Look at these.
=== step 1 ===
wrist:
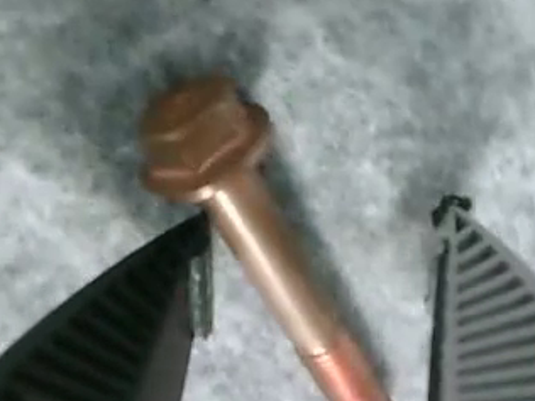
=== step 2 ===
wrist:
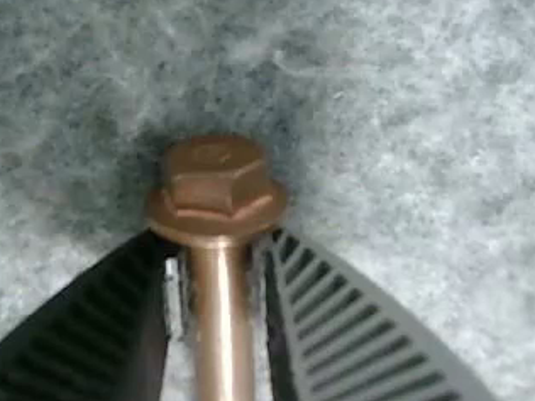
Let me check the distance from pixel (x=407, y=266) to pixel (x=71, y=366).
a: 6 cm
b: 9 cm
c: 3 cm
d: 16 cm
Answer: a
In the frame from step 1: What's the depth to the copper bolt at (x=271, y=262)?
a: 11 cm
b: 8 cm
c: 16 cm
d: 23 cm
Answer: a
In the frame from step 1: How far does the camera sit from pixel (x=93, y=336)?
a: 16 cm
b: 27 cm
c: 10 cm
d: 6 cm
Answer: c
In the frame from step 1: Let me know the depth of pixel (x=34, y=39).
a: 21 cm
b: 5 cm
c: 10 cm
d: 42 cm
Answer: c
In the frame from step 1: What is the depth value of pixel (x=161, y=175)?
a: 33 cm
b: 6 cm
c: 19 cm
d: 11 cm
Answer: d
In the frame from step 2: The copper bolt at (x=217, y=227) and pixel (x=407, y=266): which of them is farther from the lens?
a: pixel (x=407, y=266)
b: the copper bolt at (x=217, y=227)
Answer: a
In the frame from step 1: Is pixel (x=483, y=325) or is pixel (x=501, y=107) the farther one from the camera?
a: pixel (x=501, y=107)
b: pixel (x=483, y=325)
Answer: a
